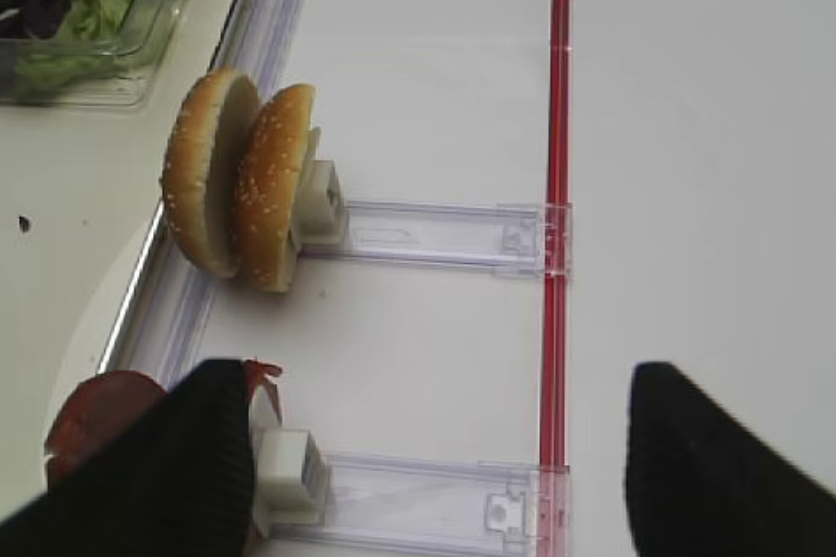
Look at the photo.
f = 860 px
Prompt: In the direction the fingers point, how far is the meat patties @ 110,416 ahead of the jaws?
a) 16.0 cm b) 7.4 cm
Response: a)

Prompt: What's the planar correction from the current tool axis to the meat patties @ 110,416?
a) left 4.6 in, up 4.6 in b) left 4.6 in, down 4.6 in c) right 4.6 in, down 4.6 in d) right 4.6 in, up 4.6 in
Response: b)

